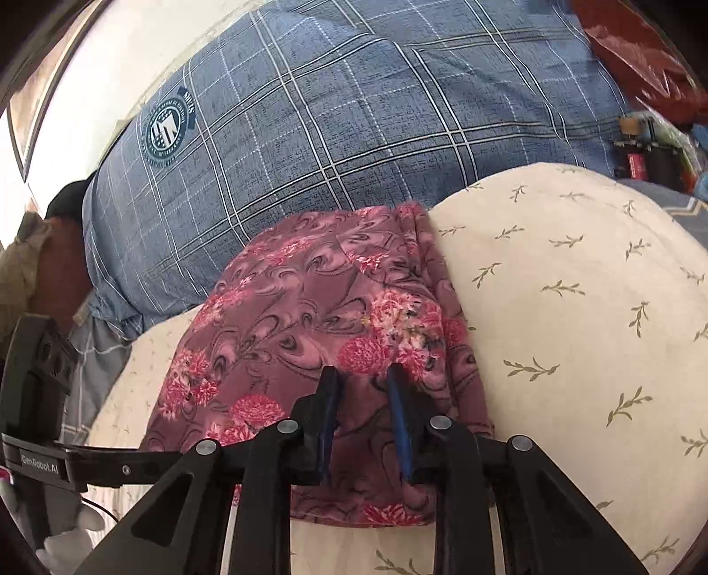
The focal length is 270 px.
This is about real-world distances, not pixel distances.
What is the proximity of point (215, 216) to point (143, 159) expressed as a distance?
22.1 cm

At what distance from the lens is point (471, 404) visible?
0.093m

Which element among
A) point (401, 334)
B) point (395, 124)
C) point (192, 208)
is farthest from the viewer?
point (192, 208)

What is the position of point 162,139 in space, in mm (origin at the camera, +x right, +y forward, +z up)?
(-319, 304, 264)

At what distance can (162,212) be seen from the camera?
372 mm

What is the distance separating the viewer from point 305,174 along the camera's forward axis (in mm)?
295

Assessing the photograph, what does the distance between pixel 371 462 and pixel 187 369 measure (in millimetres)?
116

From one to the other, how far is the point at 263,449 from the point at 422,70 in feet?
1.141

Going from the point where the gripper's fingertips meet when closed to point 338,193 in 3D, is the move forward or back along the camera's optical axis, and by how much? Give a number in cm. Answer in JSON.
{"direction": "forward", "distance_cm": 17.0}

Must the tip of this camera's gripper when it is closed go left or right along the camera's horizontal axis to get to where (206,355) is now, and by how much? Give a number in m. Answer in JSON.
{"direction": "left", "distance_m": 0.086}

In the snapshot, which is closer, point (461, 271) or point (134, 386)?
point (461, 271)

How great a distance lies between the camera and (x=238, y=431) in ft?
0.331

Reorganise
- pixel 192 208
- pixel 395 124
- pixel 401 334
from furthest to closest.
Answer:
pixel 192 208, pixel 395 124, pixel 401 334

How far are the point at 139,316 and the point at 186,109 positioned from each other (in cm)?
45.3

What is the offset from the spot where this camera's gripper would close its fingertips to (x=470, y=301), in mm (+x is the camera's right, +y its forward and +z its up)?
(56, 1, 36)

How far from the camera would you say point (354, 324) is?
12.4cm

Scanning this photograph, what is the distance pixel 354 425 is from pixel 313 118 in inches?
12.34

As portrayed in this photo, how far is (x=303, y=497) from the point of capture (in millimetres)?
84

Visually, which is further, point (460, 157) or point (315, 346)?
point (460, 157)

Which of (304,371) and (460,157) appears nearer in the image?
(304,371)

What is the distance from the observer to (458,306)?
129 mm

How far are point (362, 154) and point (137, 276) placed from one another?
50.4 centimetres

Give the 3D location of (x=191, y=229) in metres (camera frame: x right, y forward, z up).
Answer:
(-0.267, 0.374, 0.114)

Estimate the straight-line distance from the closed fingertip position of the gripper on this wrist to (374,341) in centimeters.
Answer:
2.4

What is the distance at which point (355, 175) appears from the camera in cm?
28.6

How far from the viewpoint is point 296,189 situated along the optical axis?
0.306 m

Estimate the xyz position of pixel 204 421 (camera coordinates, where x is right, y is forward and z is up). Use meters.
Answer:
(-0.075, 0.109, -0.059)
